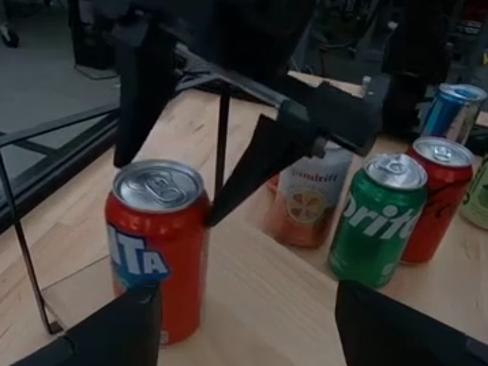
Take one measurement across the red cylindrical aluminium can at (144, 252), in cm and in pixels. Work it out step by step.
True size ≈ 6.0 cm
Endpoints: (109, 252), (206, 252)
Apparent size = 206 - 109 = 97 px
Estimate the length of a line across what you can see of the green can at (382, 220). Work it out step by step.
True size ≈ 6.0 cm
Endpoints: (345, 207), (412, 230)
Apparent size = sqrt((412 - 345)^2 + (230 - 207)^2) = 71 px
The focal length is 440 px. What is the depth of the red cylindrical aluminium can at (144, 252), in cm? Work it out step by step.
Distance = focal length * true size / apparent size = 440 * 6.0 / 97 = 27.2 cm
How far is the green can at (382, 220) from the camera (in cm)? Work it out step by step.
Distance = focal length * true size / apparent size = 440 * 6.0 / 71 = 37.2 cm
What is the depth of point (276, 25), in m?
0.205
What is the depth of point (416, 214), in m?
0.379
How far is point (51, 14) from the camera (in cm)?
421.0
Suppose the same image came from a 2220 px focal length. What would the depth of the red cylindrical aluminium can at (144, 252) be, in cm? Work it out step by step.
Distance = focal length * true size / apparent size = 2220 * 6.0 / 97 = 137.3 cm
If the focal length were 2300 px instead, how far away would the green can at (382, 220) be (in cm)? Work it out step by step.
Distance = focal length * true size / apparent size = 2300 * 6.0 / 71 = 194.4 cm
